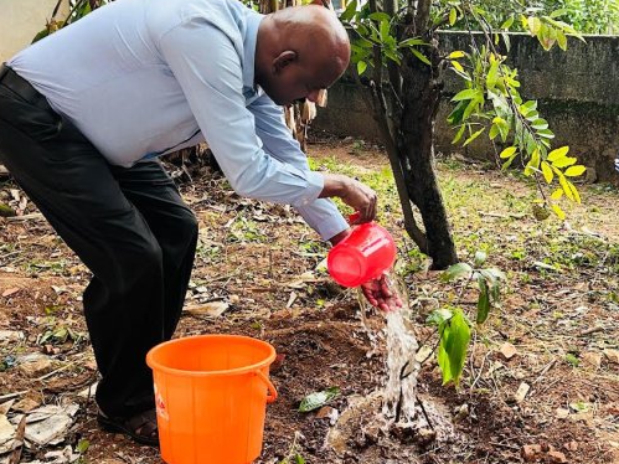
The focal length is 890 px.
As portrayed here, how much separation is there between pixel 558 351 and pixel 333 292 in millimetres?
1076

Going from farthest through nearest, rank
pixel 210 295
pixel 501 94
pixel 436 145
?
pixel 436 145 → pixel 210 295 → pixel 501 94

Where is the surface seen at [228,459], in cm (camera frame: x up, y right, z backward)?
(-59, -21, -234)

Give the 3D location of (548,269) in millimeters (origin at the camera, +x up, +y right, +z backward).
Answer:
(-176, 1110, -4071)

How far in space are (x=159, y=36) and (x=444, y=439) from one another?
1433 mm

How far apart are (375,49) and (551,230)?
65.3 inches

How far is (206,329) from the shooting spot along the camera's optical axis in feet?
11.4

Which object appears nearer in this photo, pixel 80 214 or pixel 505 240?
pixel 80 214

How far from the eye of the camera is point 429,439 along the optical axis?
2.67 metres

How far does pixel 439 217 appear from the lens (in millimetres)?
3864

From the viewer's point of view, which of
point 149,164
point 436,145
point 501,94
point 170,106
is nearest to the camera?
point 170,106

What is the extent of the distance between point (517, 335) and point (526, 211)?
6.81 feet

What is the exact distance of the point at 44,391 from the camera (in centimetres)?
302

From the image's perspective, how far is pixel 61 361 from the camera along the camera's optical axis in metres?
3.28

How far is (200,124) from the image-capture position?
222 centimetres

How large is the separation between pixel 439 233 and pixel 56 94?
6.51 feet

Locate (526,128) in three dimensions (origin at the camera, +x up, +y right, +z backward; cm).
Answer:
(39, 82, -332)

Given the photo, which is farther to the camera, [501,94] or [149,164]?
[501,94]

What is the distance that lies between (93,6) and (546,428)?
3.67 metres

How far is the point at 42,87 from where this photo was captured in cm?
239

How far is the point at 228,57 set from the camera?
2.19m

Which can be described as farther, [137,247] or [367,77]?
[367,77]

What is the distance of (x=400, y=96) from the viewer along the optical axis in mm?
3796
